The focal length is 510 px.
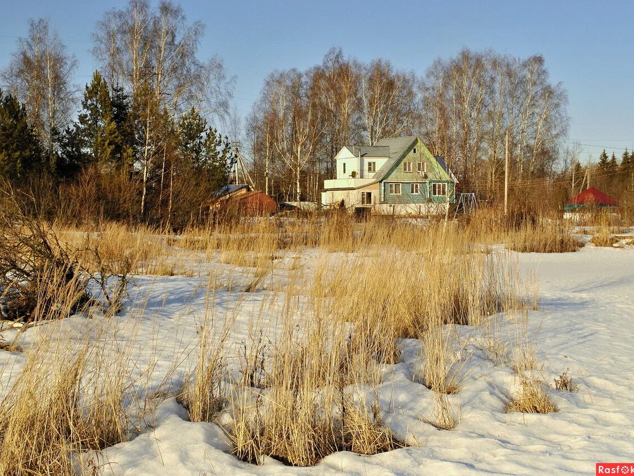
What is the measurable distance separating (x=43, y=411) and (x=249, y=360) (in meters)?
1.18

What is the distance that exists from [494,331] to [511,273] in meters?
1.23

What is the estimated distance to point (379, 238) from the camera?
679cm

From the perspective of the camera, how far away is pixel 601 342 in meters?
4.53

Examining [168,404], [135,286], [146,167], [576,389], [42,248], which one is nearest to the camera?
[168,404]

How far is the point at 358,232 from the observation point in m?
10.7

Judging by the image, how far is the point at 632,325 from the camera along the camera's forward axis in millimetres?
5236

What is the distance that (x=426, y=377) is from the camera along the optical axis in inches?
138

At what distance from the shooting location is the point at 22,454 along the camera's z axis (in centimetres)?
224

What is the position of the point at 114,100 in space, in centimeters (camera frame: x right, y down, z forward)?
(-814, -552, 2053)

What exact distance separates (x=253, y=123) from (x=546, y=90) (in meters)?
22.9

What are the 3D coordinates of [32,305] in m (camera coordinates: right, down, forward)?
(-2.39, 0.57, 4.30)

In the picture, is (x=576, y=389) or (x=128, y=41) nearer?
(x=576, y=389)

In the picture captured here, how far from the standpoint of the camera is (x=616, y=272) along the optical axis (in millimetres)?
10032

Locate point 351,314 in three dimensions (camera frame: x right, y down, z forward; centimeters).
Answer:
(28, 62, 415)

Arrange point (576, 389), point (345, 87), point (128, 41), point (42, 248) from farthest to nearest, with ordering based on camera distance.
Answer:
point (345, 87), point (128, 41), point (42, 248), point (576, 389)

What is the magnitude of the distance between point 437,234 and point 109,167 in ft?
49.5

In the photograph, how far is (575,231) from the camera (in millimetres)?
17219

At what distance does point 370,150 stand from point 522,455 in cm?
3656

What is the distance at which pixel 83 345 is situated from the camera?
9.92ft

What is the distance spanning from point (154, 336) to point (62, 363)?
145cm

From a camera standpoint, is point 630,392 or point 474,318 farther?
point 474,318

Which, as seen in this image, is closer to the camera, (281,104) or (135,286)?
(135,286)
